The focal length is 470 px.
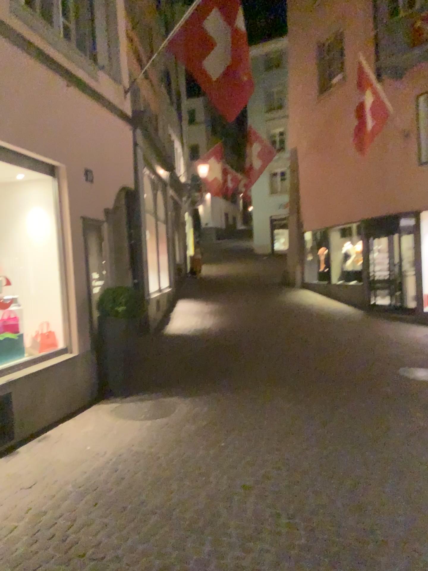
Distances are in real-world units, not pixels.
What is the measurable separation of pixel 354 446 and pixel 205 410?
148 centimetres

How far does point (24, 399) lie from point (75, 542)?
198cm

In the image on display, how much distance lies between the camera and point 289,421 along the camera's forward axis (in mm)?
4609

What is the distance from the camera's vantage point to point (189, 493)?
3238mm

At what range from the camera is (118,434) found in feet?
13.7

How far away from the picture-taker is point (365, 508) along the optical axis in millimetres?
3154

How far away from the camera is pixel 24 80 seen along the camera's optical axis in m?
4.44

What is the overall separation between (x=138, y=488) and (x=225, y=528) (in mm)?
728

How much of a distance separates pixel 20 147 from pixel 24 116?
315 mm

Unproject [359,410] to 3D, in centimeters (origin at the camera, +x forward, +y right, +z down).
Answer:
(498, 154, 138)

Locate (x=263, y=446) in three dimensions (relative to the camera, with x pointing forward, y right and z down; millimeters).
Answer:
(4039, 427, 1425)

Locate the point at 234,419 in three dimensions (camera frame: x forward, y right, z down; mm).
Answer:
(4602, 205, 1364)

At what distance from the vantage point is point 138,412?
15.5ft

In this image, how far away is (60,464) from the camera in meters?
3.59

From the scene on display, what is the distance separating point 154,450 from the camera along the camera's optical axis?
3869mm

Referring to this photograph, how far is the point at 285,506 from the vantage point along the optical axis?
3121 mm

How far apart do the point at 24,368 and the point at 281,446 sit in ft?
8.05
